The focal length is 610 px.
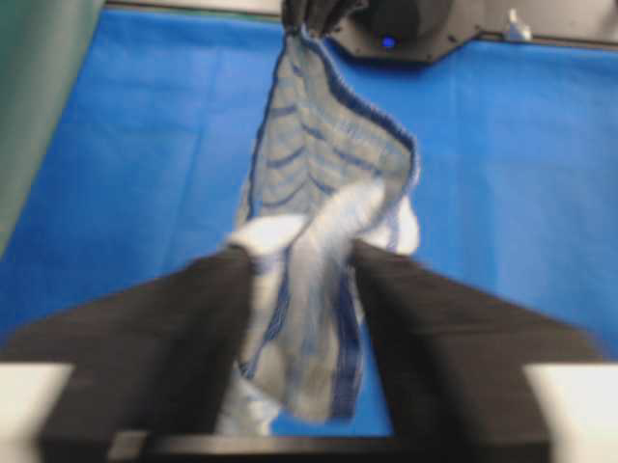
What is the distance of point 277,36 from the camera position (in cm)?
76.7

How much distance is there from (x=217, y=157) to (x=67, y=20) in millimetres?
246

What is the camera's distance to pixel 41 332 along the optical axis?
0.096 m

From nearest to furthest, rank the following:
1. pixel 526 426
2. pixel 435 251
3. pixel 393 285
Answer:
pixel 526 426
pixel 393 285
pixel 435 251

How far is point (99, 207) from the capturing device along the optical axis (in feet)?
2.056

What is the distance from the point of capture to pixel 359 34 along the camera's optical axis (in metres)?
0.737

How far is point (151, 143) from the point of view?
67.8 cm

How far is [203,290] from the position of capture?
128mm

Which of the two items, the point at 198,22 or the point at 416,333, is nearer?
the point at 416,333

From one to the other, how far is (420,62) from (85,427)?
27.25 inches

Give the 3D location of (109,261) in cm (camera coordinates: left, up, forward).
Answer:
(18.0, -3.4, 58.8)

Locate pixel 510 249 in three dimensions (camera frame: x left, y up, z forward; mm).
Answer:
(-204, -22, 591)

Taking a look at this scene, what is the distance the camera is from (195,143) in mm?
677

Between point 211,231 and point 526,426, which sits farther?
point 211,231

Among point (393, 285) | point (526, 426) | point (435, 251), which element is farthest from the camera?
point (435, 251)

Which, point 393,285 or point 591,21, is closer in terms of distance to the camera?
point 393,285

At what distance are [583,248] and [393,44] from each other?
31.8 cm

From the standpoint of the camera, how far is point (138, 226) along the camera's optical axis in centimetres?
61.2

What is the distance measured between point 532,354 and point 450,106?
2.122 feet

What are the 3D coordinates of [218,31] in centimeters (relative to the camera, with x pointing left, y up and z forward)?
(10.0, 24.6, 77.1)

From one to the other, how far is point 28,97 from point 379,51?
393mm

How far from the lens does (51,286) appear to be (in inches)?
22.55

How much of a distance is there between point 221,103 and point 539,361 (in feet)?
2.147
